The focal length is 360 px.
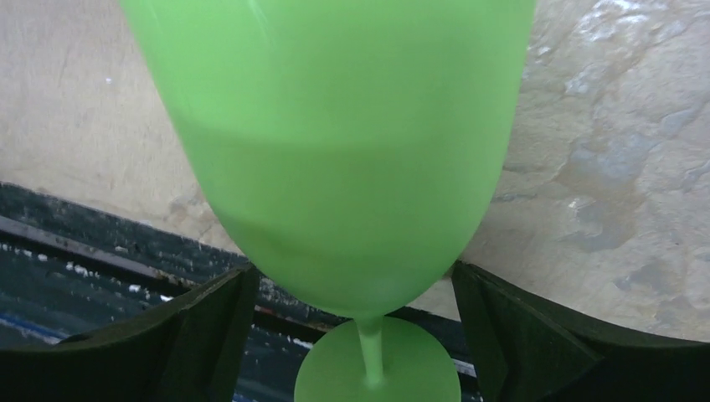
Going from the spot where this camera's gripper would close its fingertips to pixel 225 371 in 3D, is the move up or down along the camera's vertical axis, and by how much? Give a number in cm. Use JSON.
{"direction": "down", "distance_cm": 2.4}

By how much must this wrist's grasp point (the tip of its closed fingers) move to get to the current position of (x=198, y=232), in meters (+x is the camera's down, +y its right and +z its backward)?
(-0.013, -0.076, -0.026)

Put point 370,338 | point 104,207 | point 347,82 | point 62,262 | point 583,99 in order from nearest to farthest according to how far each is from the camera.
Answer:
point 347,82 → point 583,99 → point 370,338 → point 104,207 → point 62,262

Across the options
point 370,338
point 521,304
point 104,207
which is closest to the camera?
point 521,304

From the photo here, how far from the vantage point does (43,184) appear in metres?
0.183

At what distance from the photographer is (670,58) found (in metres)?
0.108

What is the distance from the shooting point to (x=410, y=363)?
0.511 feet

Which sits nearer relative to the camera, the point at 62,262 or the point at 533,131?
the point at 533,131

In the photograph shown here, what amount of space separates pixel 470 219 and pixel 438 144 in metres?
0.033

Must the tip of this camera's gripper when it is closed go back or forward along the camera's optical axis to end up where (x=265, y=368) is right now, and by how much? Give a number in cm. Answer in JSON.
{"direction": "forward", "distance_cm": 5.4}

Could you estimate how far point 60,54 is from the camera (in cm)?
15.0

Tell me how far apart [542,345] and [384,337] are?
0.096m

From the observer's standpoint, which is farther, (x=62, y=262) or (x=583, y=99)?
(x=62, y=262)

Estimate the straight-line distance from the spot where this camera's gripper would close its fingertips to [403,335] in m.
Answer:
0.042

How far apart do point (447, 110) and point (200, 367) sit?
89mm

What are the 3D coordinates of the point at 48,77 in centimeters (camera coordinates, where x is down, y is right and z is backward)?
(-5.6, -13.7, -15.6)

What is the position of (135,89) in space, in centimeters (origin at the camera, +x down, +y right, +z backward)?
(-4.9, -9.4, -15.0)

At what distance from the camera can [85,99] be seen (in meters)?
0.157

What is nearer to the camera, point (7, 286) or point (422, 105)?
point (422, 105)

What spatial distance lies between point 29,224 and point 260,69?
21.3 cm

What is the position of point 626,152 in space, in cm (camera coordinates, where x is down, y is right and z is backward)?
(-1.8, 8.9, -12.0)

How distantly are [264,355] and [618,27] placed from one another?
8.19 inches

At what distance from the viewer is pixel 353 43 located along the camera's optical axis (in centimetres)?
7.0

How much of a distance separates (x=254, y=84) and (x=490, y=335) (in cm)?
9.5

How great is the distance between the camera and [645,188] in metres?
0.124

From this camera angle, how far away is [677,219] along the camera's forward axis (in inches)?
4.95

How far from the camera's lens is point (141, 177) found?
0.168 metres
